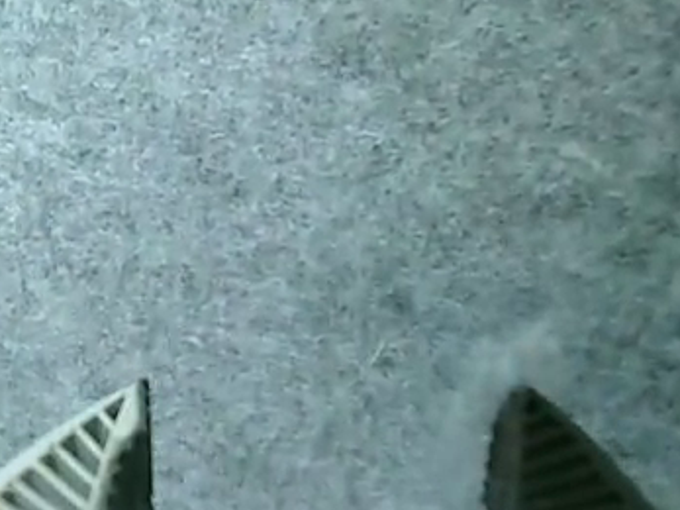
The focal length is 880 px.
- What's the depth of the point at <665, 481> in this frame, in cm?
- 17.5 centimeters from the camera.
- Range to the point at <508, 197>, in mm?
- Around 177 millimeters.
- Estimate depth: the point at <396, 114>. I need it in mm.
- It's roughly 179 millimeters from the lens.
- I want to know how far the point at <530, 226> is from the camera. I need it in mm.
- Maybe 176 millimeters.
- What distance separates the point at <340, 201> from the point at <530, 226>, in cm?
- Roughly 3.7 centimeters in a straight line.
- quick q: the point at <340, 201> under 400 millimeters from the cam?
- yes
